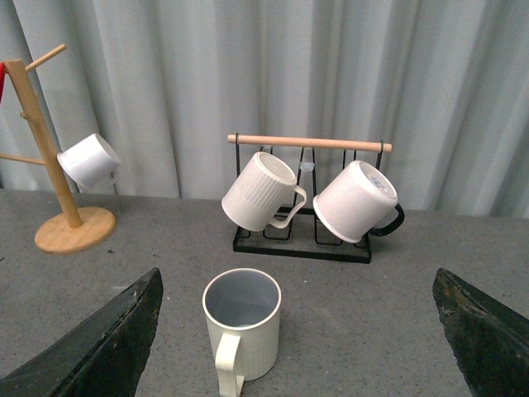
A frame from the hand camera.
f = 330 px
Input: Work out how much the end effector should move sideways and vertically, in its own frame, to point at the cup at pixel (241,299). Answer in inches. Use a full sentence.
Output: Aligning the claw with the cup at pixel (241,299) in the gripper's frame takes 1.5 in left and 9.2 in down.
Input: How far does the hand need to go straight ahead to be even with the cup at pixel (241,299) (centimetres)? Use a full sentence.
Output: In the pointing direction, the distance still to close between the jaws and the cup at pixel (241,299) is 21.2 cm.
